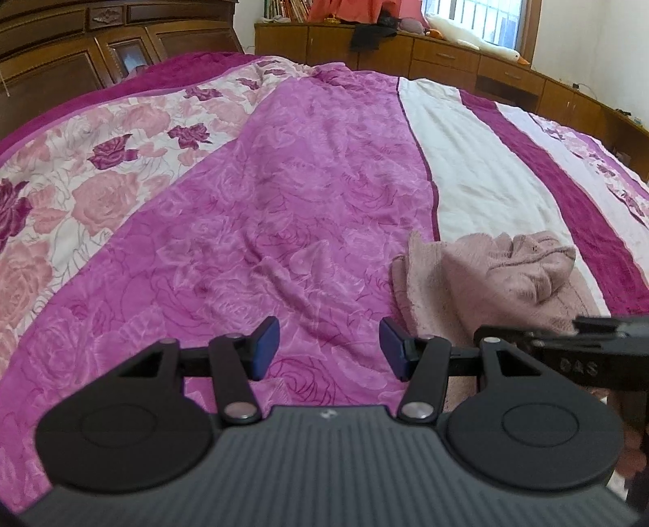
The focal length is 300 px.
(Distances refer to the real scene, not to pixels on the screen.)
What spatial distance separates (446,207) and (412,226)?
0.077 metres

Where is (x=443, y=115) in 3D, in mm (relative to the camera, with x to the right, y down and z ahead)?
(360, -447, 789)

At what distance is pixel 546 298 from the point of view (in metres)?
0.226

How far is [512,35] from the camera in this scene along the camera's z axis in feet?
5.883

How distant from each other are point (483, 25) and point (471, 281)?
3.076 meters

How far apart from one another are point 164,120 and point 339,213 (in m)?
0.421

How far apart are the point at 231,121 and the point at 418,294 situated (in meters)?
0.553

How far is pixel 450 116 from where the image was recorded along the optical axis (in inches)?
31.34

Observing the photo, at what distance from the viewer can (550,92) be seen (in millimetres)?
1627

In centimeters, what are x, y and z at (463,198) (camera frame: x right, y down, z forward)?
(22.2, -10.2, 44.0)

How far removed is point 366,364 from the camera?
9.33 inches

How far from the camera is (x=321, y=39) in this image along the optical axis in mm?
1764

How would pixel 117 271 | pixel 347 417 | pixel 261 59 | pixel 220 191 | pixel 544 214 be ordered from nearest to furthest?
pixel 347 417 → pixel 117 271 → pixel 220 191 → pixel 544 214 → pixel 261 59

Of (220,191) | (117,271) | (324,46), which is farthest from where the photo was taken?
(324,46)

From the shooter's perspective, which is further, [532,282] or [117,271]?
[117,271]

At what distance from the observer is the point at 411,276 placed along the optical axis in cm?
29.9

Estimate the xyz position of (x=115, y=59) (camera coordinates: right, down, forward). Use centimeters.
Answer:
(-63.7, -60.0, 58.2)

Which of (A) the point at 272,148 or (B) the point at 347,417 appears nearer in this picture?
(B) the point at 347,417

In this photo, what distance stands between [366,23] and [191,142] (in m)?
1.972

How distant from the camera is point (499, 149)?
0.642 meters

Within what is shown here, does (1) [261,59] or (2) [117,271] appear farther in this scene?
(1) [261,59]

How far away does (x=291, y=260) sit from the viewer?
1.037ft

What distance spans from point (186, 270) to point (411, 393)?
0.286m
